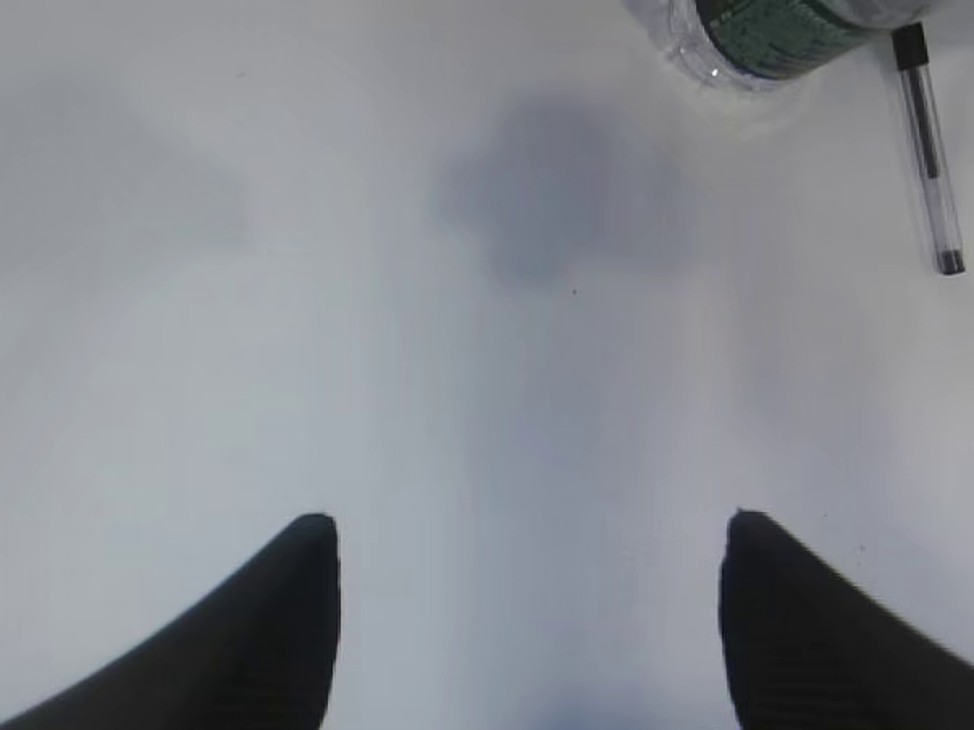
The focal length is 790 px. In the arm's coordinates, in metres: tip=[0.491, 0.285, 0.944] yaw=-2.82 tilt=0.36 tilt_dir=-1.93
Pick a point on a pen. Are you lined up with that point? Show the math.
Pen: at (929, 146)
Going straight down, the gripper lands at: (417, 415)
Offset right in the image ≈ 0.211 m
Offset up in the image ≈ 0.105 m
Image right, in the arm's axes = (cos(yaw), sin(yaw)) = (cos(-2.82), sin(-2.82)) = (-0.949, -0.316)
Image up, in the arm's axes = (-sin(yaw), cos(yaw)) = (0.316, -0.949)
Move = offset right × image right + offset up × image up = 0.211 × (-0.949, -0.316) + 0.105 × (0.316, -0.949) = (-0.167, -0.166) m
Target = tip + move = (0.491, 0.285) + (-0.167, -0.166) = (0.324, 0.119) m
Distance to move = √((-0.167)² + (-0.166)²) = 0.235 m
Lined up (within 0.02 m)? 0.235 ≥ 0.02, so no
